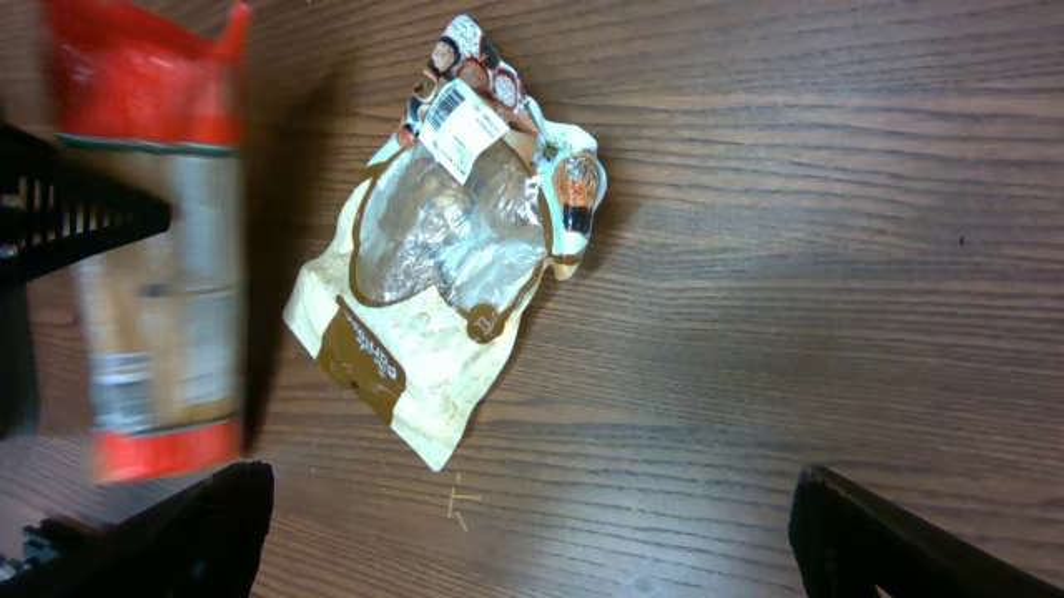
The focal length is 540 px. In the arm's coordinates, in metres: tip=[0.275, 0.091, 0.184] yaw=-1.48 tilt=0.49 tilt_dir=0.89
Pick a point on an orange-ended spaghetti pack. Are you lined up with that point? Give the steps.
Orange-ended spaghetti pack: at (145, 77)
Going straight down, the gripper lands at: (667, 332)
Offset right in the picture ≈ -0.240 m
Offset up in the picture ≈ 0.126 m
Picture right, in the arm's axes = (cos(yaw), sin(yaw)) = (cos(-1.48), sin(-1.48)) = (0.091, -0.996)
Picture up, in the arm's axes = (-sin(yaw), cos(yaw)) = (0.996, 0.091)
Move = offset right · picture right + offset up · picture up = -0.240 · (0.091, -0.996) + 0.126 · (0.996, 0.091) = (0.104, 0.251) m
Target = tip + move = (0.275, 0.091) + (0.104, 0.251) = (0.379, 0.342) m
Distance to move = √(0.104² + 0.251²) = 0.272 m
Lined up (within 0.02 m)? 0.272 ≥ 0.02, so no
